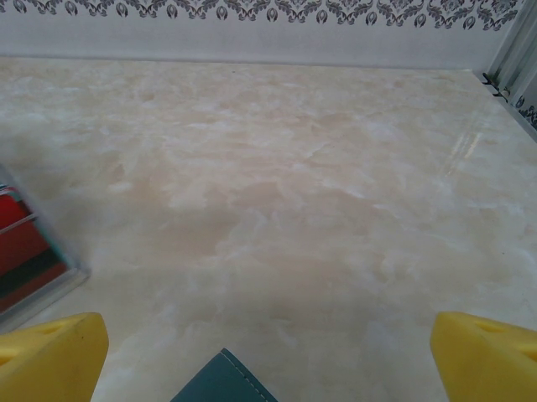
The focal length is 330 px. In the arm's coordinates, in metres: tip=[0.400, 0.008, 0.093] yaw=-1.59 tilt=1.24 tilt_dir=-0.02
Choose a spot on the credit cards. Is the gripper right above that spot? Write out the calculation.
Credit cards: at (21, 243)
Where the gripper would land: (267, 395)
Gap right in the image ≈ -0.132 m
Gap up in the image ≈ 0.068 m
Image right, in the arm's axes = (cos(yaw), sin(yaw)) = (cos(-1.59), sin(-1.59)) = (-0.019, -1.000)
Image up, in the arm's axes = (-sin(yaw), cos(yaw)) = (1.000, -0.019)
Move = gap right · image right + gap up · image up = -0.132 · (-0.019, -1.000) + 0.068 · (1.000, -0.019) = (0.071, 0.131) m
New position = tip + move = (0.400, 0.008) + (0.071, 0.131) = (0.471, 0.139) m
Length of the move = √(0.071² + 0.131²) = 0.149 m
Lined up (within 0.02 m)? 0.149 ≥ 0.02, so no
